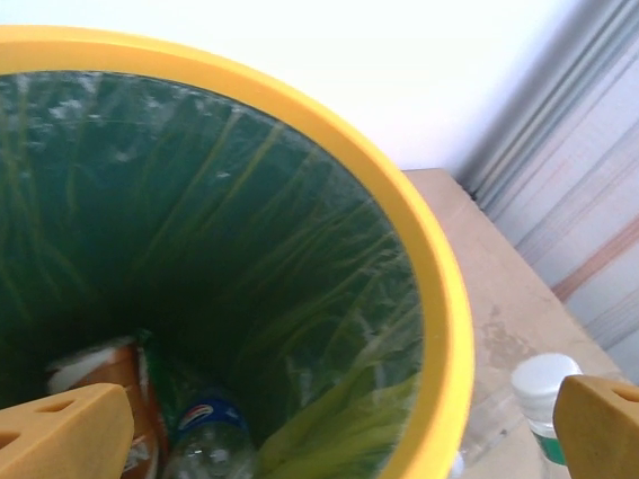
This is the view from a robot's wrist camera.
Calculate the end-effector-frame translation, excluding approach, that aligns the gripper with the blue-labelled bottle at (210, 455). Left by 0.087 m, down by 0.193 m
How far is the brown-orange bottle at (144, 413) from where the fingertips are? 0.244 m
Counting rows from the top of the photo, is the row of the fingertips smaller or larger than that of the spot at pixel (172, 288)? Larger
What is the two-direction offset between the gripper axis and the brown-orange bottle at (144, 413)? Left by 0.127 m, down by 0.157 m
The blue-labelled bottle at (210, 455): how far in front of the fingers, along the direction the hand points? 0.133 m
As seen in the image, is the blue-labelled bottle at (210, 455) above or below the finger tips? Below
